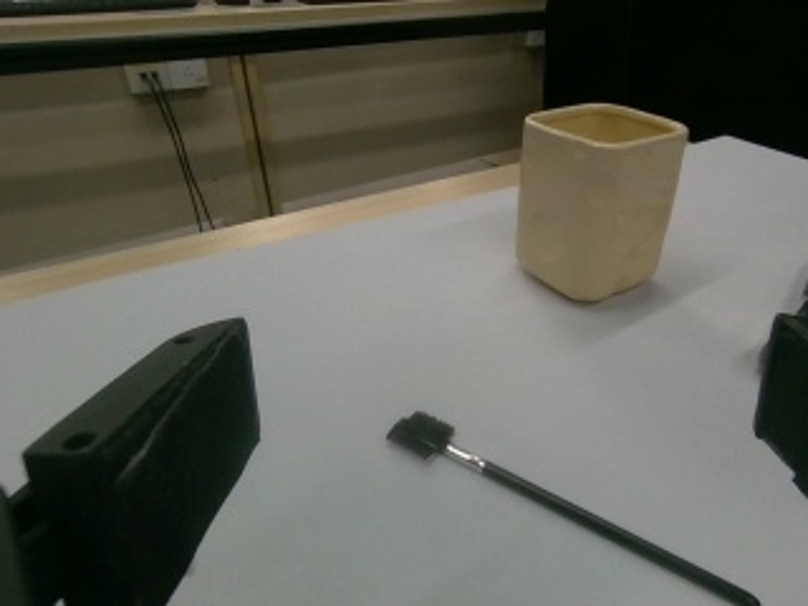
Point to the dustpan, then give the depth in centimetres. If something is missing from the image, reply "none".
none
How wide does the hand have to open to take the cream square cup at [599, 195], in centimetres? Roughly is fine. If something is missing from the image, reply "none".
10 centimetres.
Give the pixel coordinates of a thin black brush. If something is missing from the image, reply "none".
[561, 501]
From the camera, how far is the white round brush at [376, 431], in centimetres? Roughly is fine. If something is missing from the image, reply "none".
none
